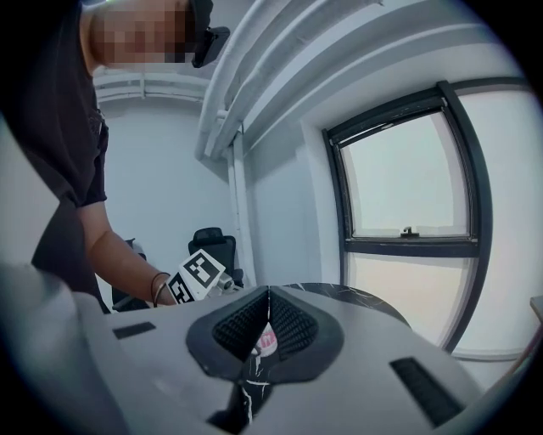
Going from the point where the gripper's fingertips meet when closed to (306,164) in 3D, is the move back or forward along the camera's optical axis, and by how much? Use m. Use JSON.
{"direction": "forward", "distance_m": 0.619}

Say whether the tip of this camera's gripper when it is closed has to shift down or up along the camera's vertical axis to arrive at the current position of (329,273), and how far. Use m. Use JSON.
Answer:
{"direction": "down", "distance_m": 0.292}

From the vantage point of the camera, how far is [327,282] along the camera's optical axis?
2.503 feet

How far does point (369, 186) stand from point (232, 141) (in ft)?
4.047

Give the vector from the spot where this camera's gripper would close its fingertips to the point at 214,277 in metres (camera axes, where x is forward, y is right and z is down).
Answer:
(0.088, -0.089, 0.040)

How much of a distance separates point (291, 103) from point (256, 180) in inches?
29.20

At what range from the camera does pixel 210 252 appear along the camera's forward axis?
1.206 m

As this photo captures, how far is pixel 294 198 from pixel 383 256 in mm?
722

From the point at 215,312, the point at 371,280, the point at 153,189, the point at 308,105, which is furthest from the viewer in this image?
the point at 153,189

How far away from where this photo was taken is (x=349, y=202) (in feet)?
2.741

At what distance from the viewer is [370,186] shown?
28.68 inches

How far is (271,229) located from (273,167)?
52.9 centimetres

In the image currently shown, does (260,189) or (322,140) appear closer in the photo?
(322,140)

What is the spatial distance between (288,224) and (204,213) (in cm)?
96.5

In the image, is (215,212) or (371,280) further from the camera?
(215,212)

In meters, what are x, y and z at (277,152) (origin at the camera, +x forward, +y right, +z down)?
(0.950, 0.041, -0.551)

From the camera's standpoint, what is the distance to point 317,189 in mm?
737

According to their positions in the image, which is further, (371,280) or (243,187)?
(243,187)

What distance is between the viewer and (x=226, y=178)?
1.501 metres

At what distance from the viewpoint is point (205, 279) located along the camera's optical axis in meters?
0.178

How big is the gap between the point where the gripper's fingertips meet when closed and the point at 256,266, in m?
1.418

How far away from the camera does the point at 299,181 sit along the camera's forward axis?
2.592 ft

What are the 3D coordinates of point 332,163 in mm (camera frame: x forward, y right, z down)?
(838, 438, -423)

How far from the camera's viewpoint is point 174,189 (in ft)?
3.808

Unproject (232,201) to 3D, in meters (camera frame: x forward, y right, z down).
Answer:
(1.226, -0.391, -0.196)

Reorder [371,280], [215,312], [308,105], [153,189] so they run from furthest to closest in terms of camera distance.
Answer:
[153,189] → [371,280] → [308,105] → [215,312]

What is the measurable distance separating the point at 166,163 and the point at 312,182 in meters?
1.496
